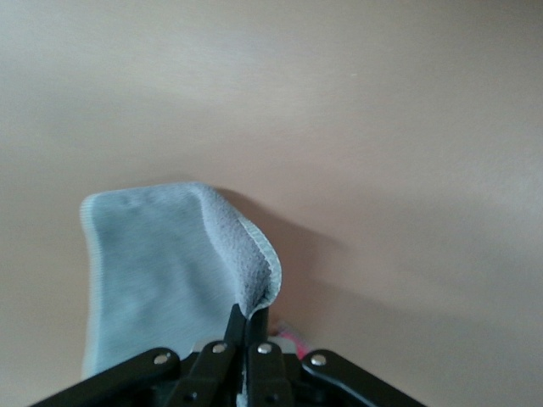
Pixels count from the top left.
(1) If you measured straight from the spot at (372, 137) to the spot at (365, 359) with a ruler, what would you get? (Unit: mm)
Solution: about 161 millimetres
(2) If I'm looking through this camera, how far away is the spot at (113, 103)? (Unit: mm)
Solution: about 245 millimetres
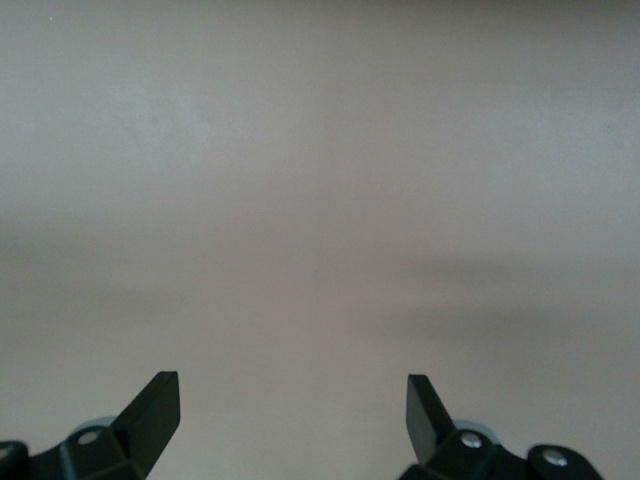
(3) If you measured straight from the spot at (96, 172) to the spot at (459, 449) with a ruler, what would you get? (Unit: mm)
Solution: about 587 millimetres
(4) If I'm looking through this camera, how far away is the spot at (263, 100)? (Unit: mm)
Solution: about 524 millimetres
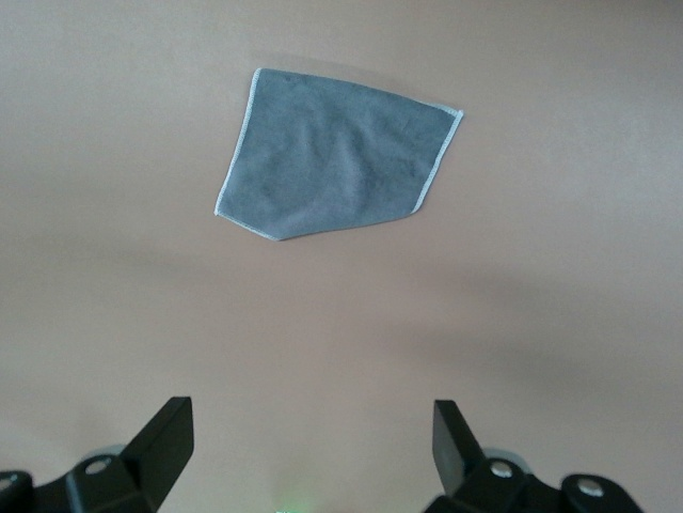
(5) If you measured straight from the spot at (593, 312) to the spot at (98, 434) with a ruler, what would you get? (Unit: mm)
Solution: about 735 millimetres
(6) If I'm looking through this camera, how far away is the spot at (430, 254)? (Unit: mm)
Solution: about 533 millimetres
